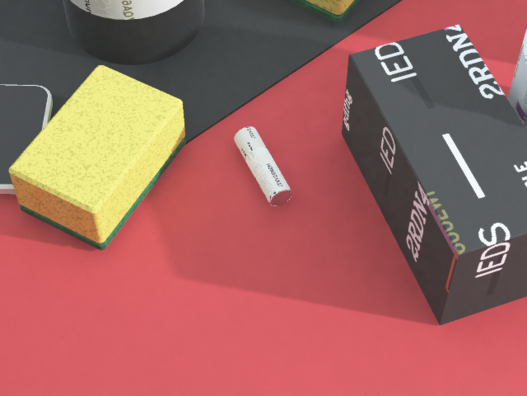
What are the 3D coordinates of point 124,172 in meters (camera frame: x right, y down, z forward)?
(-0.074, -0.013, 0.596)

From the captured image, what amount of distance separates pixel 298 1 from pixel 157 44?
0.327 feet

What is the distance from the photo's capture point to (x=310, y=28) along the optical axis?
0.708 meters

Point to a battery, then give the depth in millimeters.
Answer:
[263, 166], 631 millimeters

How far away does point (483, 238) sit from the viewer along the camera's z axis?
0.535 m

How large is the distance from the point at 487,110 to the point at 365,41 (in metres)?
0.144

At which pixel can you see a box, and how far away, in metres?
[443, 167], 0.559 metres

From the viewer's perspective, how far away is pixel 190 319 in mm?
590

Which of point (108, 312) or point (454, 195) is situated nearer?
point (454, 195)

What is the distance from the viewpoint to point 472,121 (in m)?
0.576

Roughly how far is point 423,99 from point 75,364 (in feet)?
0.746

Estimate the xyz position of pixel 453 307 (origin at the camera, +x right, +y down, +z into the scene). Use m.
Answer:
(0.098, 0.056, 0.575)

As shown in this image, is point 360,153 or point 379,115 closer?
point 379,115

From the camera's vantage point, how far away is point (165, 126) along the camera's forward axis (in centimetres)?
61.7

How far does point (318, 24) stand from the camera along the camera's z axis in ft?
2.330

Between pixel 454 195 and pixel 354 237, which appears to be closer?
pixel 454 195

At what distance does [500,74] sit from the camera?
0.689m

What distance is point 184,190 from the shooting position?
638 mm

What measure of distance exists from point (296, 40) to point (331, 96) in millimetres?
50
